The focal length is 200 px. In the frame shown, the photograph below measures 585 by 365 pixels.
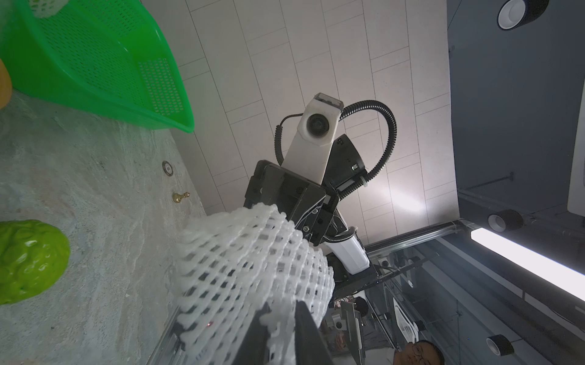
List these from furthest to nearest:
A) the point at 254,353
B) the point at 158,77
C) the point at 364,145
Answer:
the point at 364,145 > the point at 158,77 > the point at 254,353

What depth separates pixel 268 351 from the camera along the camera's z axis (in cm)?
7.3

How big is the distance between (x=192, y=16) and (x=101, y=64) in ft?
1.017

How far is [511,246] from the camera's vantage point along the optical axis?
23.84 inches

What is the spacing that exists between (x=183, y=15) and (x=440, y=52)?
77.6 cm

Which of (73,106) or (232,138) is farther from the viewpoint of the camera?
(232,138)

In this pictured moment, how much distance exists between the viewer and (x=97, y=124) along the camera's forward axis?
359 mm

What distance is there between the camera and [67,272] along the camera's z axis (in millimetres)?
252

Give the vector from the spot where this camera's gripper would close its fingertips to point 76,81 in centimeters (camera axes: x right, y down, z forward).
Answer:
(-23.6, -16.8, 13.7)

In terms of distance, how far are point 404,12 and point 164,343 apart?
965 mm

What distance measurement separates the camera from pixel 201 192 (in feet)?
2.406

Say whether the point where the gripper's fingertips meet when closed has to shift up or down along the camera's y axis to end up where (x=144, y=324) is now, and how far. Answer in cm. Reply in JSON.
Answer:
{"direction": "down", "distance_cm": 15.4}

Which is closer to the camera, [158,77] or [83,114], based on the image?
[83,114]

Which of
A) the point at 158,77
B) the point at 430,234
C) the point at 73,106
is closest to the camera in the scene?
the point at 73,106

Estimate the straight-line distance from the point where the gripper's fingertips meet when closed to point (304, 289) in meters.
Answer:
0.017

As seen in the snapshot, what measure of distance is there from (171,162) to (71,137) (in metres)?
0.252

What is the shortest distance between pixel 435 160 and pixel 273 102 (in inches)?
23.85

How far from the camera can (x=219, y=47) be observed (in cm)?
61.0

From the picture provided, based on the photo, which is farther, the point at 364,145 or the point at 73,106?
the point at 364,145

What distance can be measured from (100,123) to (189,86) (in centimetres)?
33.1

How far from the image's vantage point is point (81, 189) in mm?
299

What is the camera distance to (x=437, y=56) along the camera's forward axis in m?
0.637

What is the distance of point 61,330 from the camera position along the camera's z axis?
0.229 meters

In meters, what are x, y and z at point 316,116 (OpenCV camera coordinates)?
(0.033, -0.074, 0.216)

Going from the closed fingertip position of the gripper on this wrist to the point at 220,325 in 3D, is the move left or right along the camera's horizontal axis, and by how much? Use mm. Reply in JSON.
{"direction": "left", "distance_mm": 28}

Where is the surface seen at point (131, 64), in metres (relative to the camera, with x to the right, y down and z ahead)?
(-0.375, -0.294, 0.500)

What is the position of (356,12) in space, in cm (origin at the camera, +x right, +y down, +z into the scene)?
(21.3, -49.0, 59.7)
